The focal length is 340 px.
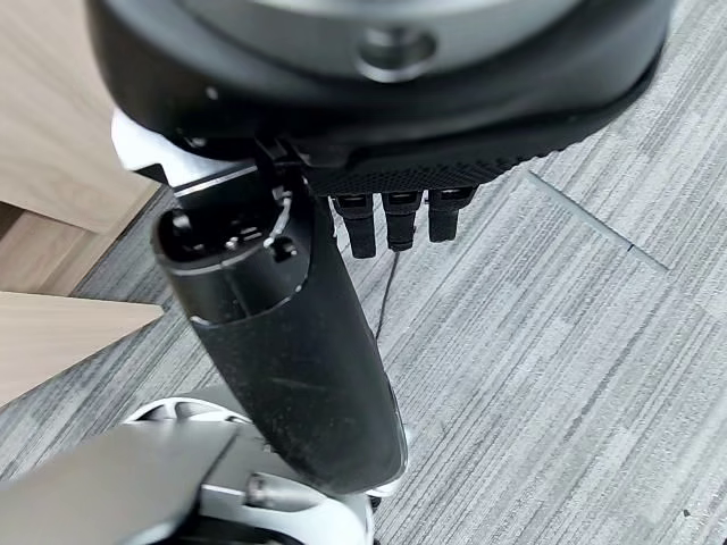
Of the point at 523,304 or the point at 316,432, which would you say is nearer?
the point at 316,432

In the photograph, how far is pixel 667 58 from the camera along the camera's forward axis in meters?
0.57

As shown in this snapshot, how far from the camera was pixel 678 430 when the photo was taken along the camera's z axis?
1.662ft

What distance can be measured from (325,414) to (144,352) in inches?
21.66

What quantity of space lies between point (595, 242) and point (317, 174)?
0.60m

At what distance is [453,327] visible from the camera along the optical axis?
526 millimetres

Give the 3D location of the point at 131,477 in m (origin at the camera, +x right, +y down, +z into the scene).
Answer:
(-0.089, 0.075, 0.133)

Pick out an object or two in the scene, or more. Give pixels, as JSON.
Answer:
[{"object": "grey carpet", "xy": [590, 340]}]

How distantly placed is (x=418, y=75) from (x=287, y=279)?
0.136 ft

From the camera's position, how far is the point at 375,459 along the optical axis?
10.7cm

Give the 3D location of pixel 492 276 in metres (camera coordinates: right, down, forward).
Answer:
(0.202, -0.011, 0.534)

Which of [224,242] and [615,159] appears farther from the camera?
[615,159]

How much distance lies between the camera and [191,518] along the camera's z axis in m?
0.12

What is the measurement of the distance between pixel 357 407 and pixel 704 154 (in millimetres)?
760

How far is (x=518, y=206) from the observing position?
547mm

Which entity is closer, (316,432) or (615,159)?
(316,432)

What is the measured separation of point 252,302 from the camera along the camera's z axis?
2.67 inches

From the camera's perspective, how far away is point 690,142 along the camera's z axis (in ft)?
1.82
